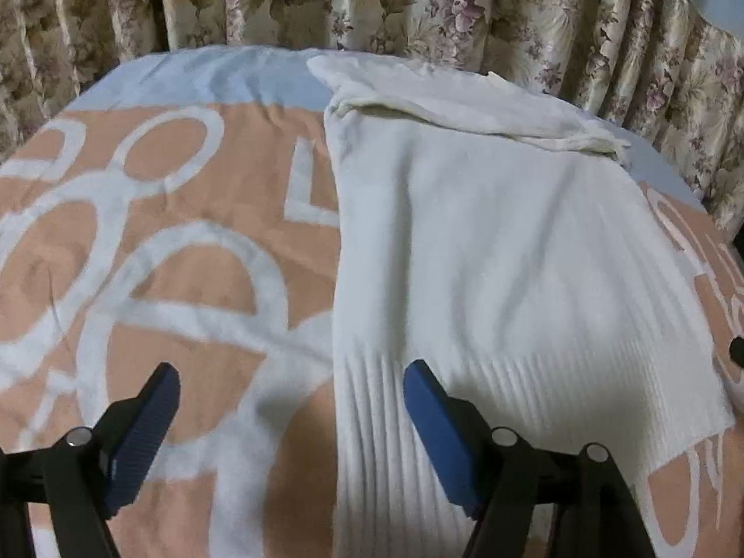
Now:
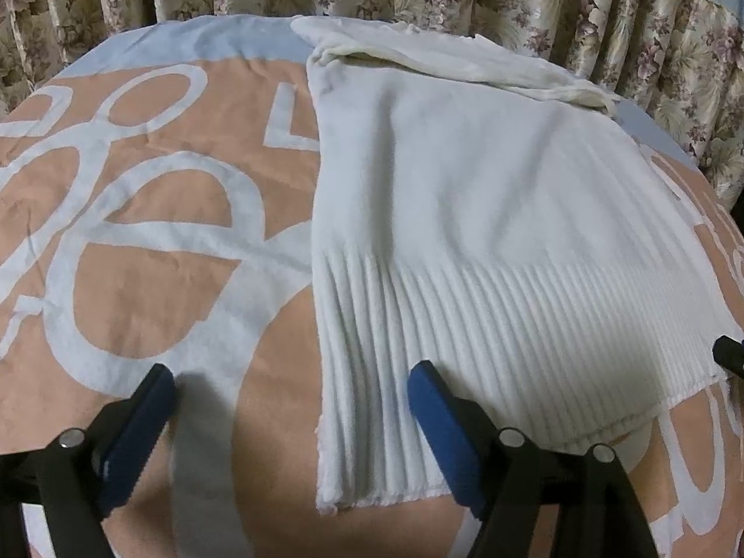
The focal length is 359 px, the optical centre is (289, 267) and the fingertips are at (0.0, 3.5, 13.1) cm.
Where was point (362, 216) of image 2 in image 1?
[380, 314]
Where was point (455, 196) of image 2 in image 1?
[468, 282]
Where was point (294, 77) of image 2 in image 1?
[312, 131]
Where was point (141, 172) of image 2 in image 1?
[162, 242]
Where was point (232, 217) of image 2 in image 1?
[256, 304]
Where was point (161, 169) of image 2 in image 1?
[182, 241]
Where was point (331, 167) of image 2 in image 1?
[350, 249]
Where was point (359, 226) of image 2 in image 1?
[377, 323]
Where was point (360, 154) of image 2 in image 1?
[379, 233]
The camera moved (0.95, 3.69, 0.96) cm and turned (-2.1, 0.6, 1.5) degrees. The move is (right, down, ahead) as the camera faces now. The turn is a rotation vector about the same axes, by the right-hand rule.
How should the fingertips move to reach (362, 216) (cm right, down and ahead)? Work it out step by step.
Match in image 1: (380, 314)
Lens distortion: small
Corrected for the turn = (380, 314) rotated by (2.1, -0.6, -1.5) degrees = (377, 298)
Shift in y = 298 - 216 = 82 px
Pixels from centre = 298 - 267 = 31 px
Depth = (focal length · move down - pixels from centre · move ahead) / shift = (359 · 3.69 - 31 · 0.96) / 82 = (1324.71 - 29.76) / 82 = 1294.95 / 82 = 15.8 cm
Right of the camera = (x - centre x) · depth / focal length = (362 - 289) · 15.8 / 359 = 3.2 cm
Down from the camera = (y - centre y) · depth / focal length = (216 - 267) · 15.8 / 359 = -2.2 cm
From the fingertips = (right, down, depth) - fingertips = (3.2, -2.2, 15.8) - (0.0, 3.5, 13.1) = (3.2, -5.7, 2.7) cm
Is that point where the fingertips would close? no
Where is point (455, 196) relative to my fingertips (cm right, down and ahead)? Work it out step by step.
Match in image 1: (468, 282)
Lens distortion: too large to triangulate
Estimated depth ≈ 17.7 cm
Right of the camera ≈ 9.0 cm
Down from the camera ≈ -3.9 cm
From the fingertips = (right, down, depth) - fingertips = (9.0, -3.9, 17.7) - (0.0, 3.5, 13.1) = (9.0, -7.4, 4.6) cm
Is that point where the fingertips would close? no
